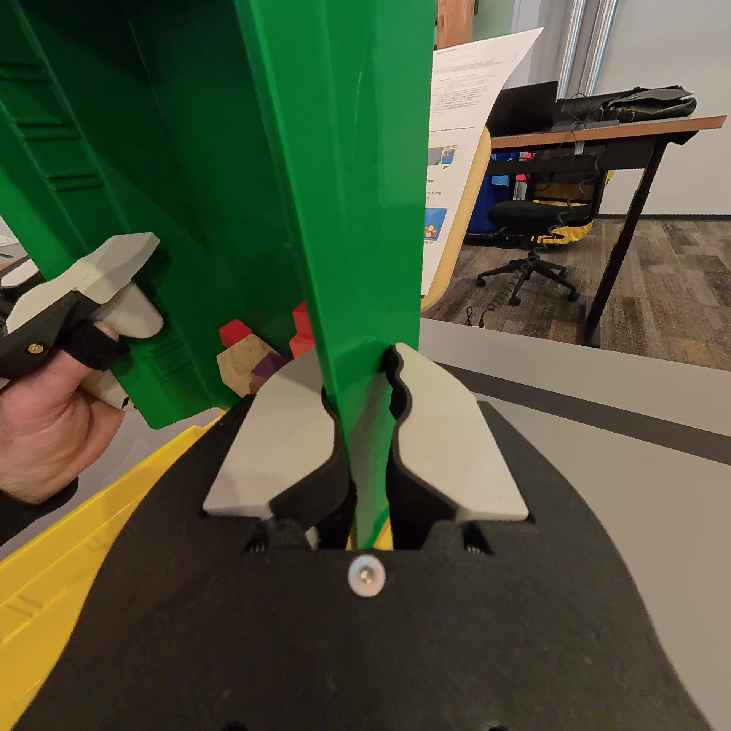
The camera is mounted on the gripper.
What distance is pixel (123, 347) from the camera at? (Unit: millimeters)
203

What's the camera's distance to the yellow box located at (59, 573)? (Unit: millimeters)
229

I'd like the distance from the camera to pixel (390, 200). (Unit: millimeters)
98

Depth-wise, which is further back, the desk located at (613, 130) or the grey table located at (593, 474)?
desk

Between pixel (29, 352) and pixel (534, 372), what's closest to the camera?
pixel (29, 352)

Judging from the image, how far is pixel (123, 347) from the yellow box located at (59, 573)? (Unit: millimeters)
183

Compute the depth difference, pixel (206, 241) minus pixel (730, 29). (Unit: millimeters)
-2263

